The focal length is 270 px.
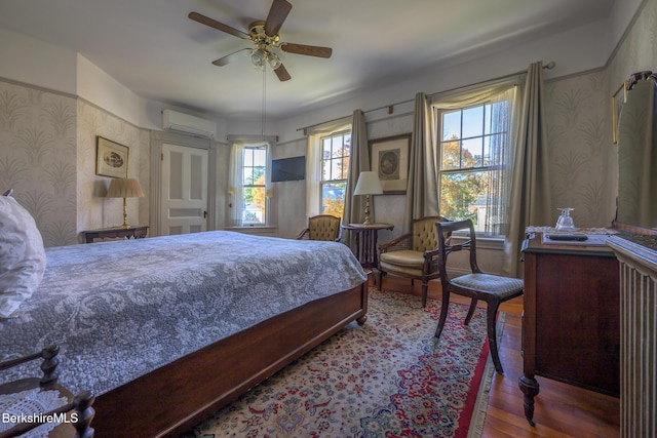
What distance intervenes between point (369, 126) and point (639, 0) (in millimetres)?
2682

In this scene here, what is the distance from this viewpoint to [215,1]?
89.2 inches

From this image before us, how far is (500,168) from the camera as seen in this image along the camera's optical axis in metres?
3.02

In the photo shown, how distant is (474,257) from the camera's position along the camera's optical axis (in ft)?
7.29

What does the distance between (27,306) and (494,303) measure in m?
2.07

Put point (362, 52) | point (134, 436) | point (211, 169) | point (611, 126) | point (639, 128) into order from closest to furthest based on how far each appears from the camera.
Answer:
1. point (134, 436)
2. point (639, 128)
3. point (611, 126)
4. point (362, 52)
5. point (211, 169)

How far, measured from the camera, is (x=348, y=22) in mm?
2529

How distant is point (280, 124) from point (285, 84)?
1.49 m

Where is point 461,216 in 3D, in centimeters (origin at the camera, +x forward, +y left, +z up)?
(339, -165, 3)

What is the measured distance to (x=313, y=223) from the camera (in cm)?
416

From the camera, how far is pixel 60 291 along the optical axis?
90 centimetres

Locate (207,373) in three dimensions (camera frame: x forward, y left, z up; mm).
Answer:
(1177, 519, -666)

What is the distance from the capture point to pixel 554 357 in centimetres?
122

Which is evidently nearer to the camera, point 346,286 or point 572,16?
point 346,286

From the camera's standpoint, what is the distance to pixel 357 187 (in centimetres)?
359

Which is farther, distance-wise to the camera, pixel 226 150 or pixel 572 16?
pixel 226 150

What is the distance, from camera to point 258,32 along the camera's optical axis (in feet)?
7.89

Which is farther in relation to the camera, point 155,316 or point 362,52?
point 362,52

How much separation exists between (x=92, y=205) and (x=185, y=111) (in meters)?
2.18

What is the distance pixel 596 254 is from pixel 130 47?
4210mm

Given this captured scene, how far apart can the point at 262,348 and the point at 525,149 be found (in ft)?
10.1

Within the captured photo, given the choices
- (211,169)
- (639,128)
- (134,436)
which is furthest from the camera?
(211,169)

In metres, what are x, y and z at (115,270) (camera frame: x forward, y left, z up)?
(1.21, 0.94, -0.23)
